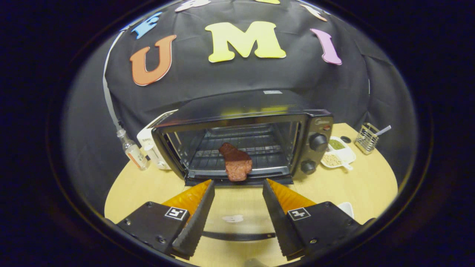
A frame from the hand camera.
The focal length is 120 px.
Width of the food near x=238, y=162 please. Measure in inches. 2.2 in.
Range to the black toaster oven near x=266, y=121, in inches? 6.6 in.
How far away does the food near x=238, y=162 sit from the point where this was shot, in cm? 24.8 cm.
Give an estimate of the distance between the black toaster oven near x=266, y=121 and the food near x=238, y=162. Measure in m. 0.127 m.
